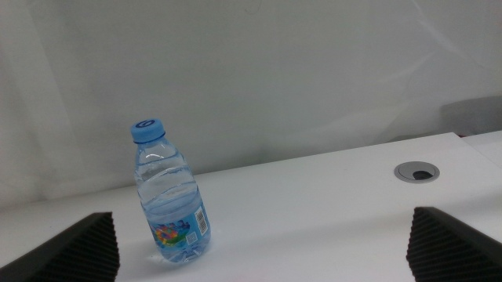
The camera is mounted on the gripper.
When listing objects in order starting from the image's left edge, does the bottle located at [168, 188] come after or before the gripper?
before
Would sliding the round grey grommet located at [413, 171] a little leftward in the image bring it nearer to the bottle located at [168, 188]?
yes
